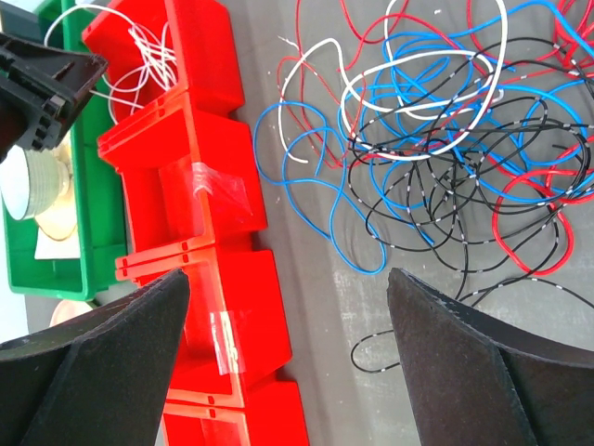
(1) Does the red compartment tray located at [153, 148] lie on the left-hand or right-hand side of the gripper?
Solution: Left
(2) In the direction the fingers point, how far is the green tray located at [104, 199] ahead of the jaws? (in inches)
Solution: About 9.2 inches
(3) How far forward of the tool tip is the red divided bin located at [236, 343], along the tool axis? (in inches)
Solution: About 1.0 inches
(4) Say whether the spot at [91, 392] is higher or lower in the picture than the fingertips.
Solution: Lower
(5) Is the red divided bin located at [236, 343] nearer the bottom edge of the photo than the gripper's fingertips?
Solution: Yes
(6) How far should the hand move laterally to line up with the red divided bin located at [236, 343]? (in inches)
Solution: Left: 1.6 inches
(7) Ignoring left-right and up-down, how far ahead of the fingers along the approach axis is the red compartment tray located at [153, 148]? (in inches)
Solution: About 8.2 inches
